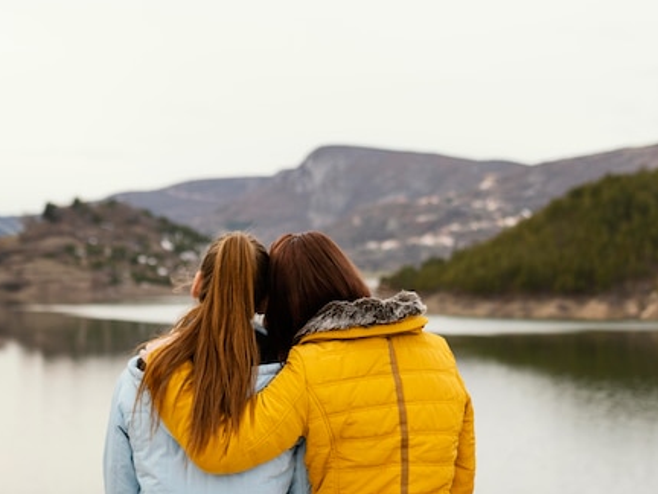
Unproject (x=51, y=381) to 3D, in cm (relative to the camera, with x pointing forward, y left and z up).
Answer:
(2511, 725, -352)

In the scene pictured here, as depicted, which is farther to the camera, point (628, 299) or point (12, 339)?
point (628, 299)

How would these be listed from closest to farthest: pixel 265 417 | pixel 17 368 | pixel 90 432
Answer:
1. pixel 265 417
2. pixel 90 432
3. pixel 17 368

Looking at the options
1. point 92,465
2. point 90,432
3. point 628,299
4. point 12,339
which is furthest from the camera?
point 628,299

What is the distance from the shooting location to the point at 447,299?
5943 centimetres

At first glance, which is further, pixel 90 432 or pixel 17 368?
pixel 17 368

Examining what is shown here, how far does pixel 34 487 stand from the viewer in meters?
12.8

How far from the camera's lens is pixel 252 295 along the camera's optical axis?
115 inches

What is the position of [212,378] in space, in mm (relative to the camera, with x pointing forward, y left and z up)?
(2815, 339, -383)

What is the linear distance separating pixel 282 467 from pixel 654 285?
2003 inches

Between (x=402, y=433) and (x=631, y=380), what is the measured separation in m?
22.4

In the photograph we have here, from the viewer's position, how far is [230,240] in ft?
9.73

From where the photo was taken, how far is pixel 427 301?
2411 inches

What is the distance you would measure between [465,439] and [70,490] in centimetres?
1036

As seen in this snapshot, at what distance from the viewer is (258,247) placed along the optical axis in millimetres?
3025

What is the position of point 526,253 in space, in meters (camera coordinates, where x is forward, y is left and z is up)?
(56.68, -11.42, -0.40)

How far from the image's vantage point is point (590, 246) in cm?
5482

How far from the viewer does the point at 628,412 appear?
19219 mm

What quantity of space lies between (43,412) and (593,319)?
3574 centimetres

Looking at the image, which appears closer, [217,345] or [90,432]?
[217,345]

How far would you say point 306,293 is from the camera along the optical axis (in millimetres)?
3010

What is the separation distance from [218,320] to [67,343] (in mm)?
36414

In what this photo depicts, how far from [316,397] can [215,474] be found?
388 mm
